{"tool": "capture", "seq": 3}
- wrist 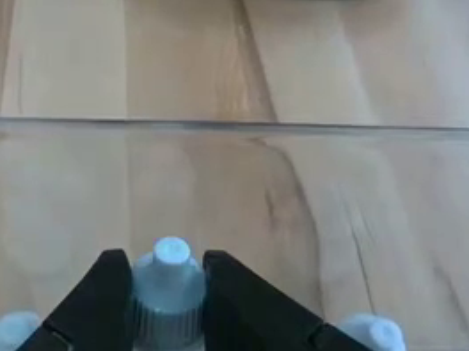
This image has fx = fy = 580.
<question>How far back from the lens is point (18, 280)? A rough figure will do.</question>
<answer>6 inches.</answer>
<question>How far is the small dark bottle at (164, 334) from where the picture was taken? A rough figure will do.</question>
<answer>4 inches.</answer>
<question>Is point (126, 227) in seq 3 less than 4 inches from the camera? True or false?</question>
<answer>False.</answer>
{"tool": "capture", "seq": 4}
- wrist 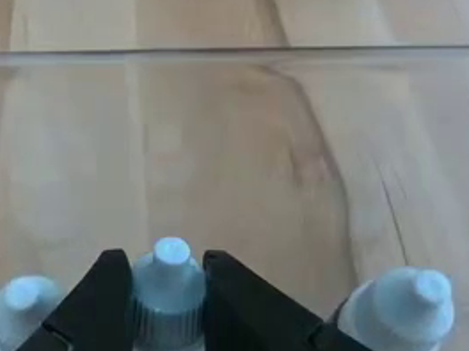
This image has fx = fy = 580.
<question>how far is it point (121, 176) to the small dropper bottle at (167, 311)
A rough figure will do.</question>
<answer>3 inches.</answer>
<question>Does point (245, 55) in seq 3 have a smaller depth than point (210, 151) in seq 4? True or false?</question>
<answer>False.</answer>
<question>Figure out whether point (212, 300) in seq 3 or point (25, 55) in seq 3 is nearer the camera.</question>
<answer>Point (212, 300) in seq 3.</answer>
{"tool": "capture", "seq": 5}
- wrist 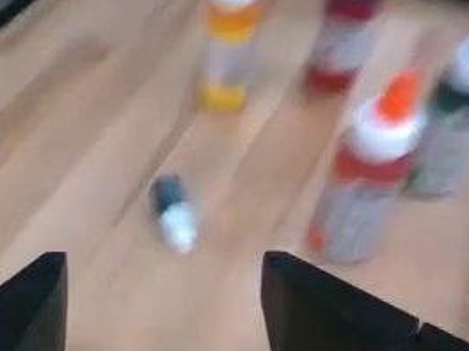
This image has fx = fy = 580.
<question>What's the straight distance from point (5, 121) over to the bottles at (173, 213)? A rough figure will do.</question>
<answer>6 inches.</answer>
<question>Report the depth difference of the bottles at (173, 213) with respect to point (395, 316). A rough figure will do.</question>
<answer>10 inches.</answer>
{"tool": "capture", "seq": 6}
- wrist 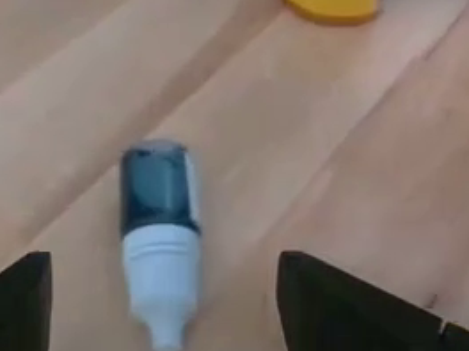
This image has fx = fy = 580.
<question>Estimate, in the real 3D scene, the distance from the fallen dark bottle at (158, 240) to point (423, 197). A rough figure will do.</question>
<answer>3 inches.</answer>
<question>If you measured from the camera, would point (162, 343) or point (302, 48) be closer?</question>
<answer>Point (162, 343).</answer>
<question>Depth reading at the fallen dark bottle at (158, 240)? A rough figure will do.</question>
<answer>5 inches.</answer>
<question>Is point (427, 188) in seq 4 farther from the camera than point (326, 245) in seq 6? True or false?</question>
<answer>True.</answer>
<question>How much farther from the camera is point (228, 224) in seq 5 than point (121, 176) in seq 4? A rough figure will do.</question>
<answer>7 inches.</answer>
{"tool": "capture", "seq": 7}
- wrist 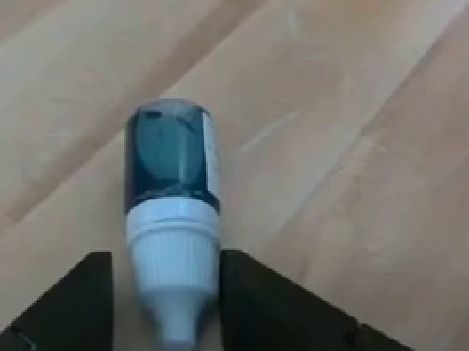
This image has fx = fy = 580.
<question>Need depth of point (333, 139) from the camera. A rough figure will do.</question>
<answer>5 inches.</answer>
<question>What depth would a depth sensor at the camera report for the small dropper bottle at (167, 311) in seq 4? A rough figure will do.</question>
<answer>4 inches.</answer>
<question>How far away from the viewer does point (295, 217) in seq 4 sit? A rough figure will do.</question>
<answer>7 inches.</answer>
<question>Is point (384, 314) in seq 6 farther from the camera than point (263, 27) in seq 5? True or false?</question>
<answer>False.</answer>
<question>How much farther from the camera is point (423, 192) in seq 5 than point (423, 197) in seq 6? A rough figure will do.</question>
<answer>8 inches.</answer>
